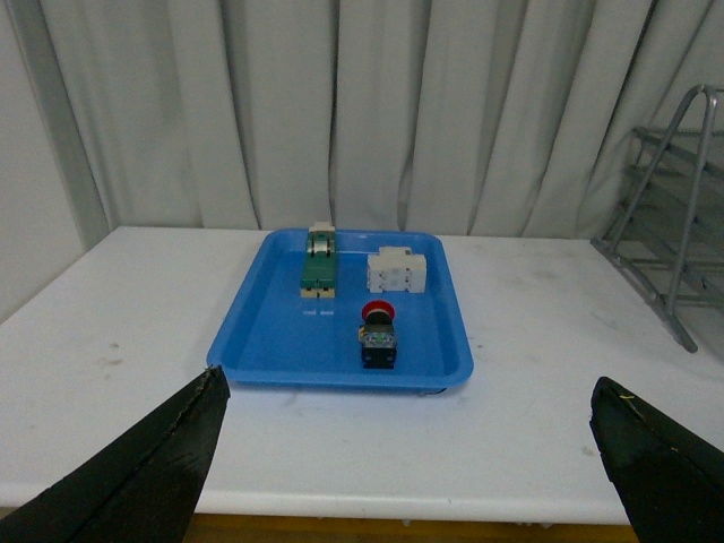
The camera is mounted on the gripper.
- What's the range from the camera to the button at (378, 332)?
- about 478 mm
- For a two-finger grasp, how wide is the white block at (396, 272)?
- about 75 mm
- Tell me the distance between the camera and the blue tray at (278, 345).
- about 509 mm
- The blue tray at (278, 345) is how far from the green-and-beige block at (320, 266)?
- about 138 mm
